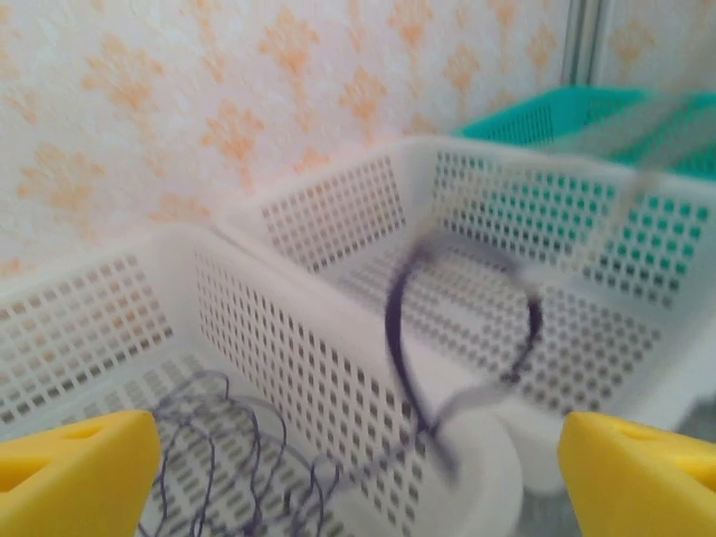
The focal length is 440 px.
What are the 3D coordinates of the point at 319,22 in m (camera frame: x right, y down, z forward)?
(-0.030, -0.226, 0.401)

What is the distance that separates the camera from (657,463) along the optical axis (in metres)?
0.07

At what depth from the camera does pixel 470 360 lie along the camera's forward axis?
0.33 meters

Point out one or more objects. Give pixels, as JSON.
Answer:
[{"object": "dark purple cable", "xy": [213, 449]}]

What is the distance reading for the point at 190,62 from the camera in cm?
35.5

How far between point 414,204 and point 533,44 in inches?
10.85

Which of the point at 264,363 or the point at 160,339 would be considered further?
the point at 160,339

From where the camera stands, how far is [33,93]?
30.8cm

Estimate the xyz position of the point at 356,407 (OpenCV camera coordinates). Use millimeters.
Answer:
(2, 72, 230)

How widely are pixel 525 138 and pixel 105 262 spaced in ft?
1.65

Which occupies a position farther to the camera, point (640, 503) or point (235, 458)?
point (235, 458)

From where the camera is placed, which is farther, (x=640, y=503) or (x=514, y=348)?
(x=514, y=348)

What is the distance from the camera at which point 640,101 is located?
53.4 centimetres

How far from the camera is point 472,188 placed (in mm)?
452

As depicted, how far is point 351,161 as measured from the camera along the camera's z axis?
1.508 ft

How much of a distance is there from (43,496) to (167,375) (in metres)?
0.32

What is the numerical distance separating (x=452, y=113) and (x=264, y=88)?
24.3cm

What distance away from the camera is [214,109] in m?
0.38
